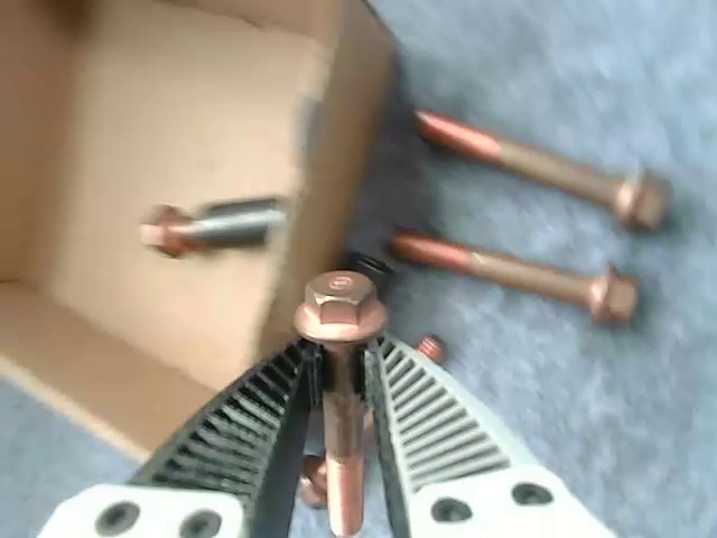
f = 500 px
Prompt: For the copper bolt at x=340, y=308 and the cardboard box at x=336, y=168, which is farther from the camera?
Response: cardboard box

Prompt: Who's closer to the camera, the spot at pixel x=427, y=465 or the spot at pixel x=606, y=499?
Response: spot at pixel x=427, y=465

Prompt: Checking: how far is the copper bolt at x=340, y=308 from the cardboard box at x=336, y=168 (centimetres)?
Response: 5.6

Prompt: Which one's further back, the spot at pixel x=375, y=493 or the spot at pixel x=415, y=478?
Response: spot at pixel x=375, y=493

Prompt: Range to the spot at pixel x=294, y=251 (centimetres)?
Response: 14.4

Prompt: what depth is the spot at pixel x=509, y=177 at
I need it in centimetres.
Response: 16.5

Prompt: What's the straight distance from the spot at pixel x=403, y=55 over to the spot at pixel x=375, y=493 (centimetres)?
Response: 15.6

